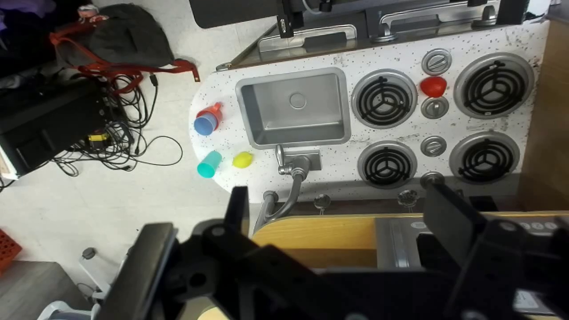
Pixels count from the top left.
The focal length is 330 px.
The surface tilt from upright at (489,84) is 89 deg.
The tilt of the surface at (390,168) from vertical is 87 deg.
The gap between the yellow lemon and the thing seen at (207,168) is 4 cm.
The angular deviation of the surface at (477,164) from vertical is 89 deg.
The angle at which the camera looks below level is 56 deg.
